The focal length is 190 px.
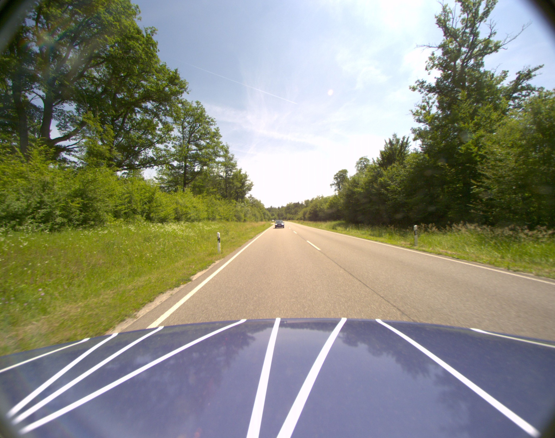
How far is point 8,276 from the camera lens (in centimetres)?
488

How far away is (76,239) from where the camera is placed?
7.91 metres

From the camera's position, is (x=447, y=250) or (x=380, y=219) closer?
(x=447, y=250)

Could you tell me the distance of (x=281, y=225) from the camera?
37.9m

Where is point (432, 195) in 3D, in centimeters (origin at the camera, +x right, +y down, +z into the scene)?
(1316, -222, 1662)

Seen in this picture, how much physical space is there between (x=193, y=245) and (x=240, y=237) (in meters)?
7.88

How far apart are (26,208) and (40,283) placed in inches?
156

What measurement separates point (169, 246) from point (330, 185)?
2718 inches

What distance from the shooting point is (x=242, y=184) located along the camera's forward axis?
5645cm

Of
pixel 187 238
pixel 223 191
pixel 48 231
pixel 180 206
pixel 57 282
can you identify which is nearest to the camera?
pixel 57 282

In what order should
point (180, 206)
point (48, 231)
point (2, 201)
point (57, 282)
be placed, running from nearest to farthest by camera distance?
point (57, 282)
point (2, 201)
point (48, 231)
point (180, 206)

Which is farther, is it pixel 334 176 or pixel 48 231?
pixel 334 176

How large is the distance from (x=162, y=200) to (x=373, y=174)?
2472 centimetres

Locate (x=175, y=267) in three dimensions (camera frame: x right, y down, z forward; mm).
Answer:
(-4128, 1836, 7809)

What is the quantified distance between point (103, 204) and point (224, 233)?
11552mm

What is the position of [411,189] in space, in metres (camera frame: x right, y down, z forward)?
(14.17, -3.36, 20.78)

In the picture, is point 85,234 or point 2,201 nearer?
point 2,201

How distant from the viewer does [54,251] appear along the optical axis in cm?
644

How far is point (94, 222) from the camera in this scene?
975 cm

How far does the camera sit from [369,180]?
24454 millimetres

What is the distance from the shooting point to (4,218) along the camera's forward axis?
6.42m

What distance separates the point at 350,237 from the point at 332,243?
4556 mm

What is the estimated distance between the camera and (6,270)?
16.6 feet
